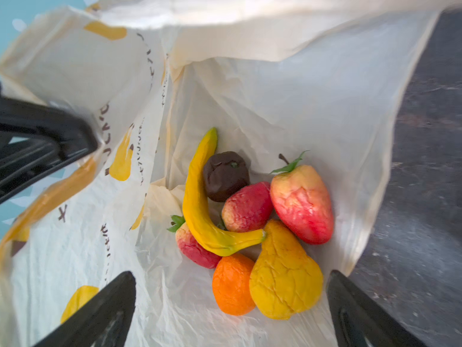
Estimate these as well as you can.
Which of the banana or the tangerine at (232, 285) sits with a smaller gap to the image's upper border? the banana
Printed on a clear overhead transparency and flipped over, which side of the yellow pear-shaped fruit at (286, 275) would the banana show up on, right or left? right
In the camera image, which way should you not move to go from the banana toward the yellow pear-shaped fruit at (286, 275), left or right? left
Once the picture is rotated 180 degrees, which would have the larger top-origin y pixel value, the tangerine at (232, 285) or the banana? the banana
